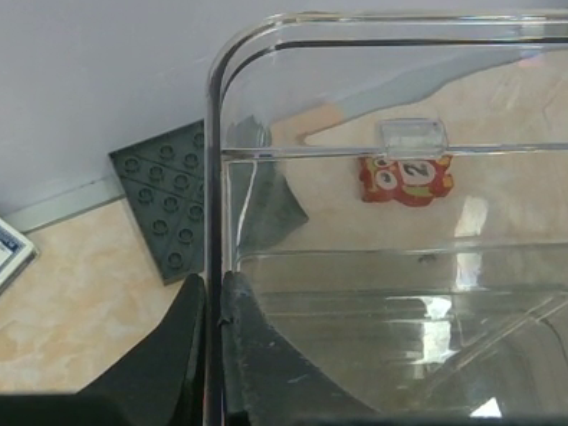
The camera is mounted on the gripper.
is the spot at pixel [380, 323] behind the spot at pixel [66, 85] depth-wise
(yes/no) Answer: No
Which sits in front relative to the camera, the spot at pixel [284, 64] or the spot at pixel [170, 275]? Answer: spot at pixel [284, 64]
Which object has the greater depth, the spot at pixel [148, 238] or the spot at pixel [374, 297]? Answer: spot at pixel [148, 238]
